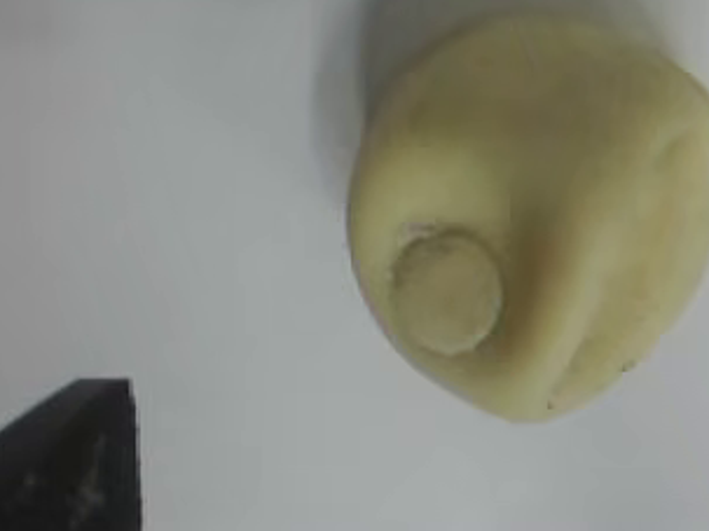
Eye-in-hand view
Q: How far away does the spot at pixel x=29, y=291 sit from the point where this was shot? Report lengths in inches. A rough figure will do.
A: roughly 9 inches
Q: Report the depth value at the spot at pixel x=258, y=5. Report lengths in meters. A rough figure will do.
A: roughly 0.20 meters
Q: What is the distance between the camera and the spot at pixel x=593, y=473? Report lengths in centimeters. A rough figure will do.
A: roughly 23 centimeters
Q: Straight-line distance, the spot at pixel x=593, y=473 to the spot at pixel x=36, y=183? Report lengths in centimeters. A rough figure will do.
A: roughly 12 centimeters
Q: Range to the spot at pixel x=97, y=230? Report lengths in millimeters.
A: roughly 224 millimeters
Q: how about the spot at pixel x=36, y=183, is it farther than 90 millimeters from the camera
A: yep
